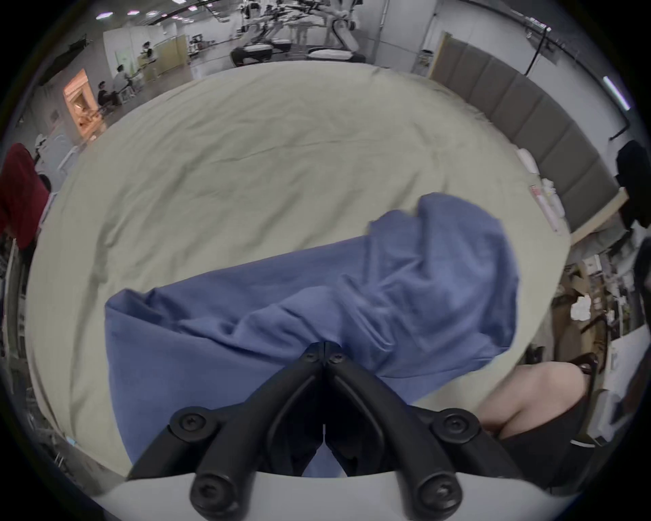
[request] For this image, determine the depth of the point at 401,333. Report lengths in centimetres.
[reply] 12.7 centimetres
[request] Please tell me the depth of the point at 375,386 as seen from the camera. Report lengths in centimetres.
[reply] 6.6 centimetres
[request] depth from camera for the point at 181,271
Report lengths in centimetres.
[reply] 14.4 centimetres
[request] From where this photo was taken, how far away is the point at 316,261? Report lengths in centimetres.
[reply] 15.4 centimetres
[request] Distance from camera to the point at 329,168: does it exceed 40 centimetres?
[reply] no
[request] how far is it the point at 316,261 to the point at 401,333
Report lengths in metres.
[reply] 0.086 metres
